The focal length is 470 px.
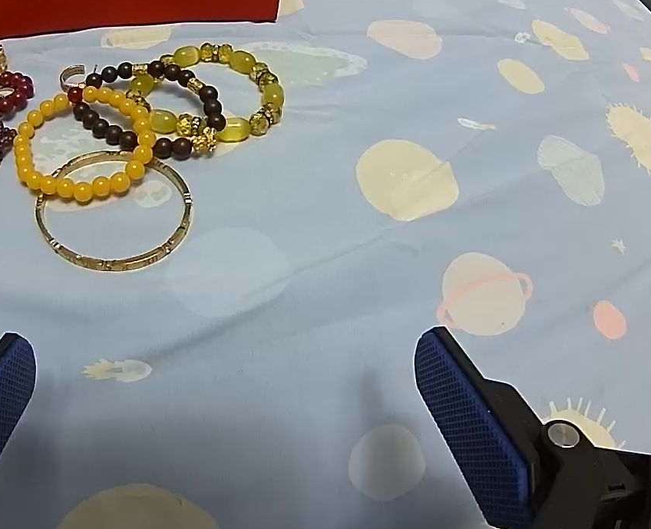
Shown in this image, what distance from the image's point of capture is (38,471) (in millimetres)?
112

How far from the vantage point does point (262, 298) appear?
0.519ft

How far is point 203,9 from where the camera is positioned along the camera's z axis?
0.746 feet

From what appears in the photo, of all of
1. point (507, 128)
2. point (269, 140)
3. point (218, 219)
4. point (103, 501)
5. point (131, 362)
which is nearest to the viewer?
point (103, 501)

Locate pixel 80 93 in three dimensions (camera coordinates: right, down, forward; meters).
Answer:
(-0.105, -0.074, 0.178)

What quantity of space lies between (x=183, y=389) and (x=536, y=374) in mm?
123

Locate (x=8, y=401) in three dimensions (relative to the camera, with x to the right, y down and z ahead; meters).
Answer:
(-0.069, 0.033, 0.087)

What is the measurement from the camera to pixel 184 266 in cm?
15.8

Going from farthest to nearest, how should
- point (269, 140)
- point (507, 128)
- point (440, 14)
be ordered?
point (440, 14)
point (507, 128)
point (269, 140)

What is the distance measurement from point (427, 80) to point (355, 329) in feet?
0.502

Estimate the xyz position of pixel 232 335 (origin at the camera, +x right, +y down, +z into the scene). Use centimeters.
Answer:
(-2.9, 2.3, 14.9)

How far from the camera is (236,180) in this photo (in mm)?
182

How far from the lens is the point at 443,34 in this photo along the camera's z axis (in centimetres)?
27.3

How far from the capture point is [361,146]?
0.205 m

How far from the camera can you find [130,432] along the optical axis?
0.126m

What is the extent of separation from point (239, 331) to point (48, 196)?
0.093m

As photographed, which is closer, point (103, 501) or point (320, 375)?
point (103, 501)

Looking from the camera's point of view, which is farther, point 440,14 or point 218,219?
point 440,14

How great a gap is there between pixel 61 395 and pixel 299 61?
0.192m

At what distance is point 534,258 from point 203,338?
5.36 inches

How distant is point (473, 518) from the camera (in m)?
0.132

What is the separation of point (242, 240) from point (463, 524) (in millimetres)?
124

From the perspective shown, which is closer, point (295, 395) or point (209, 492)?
point (209, 492)
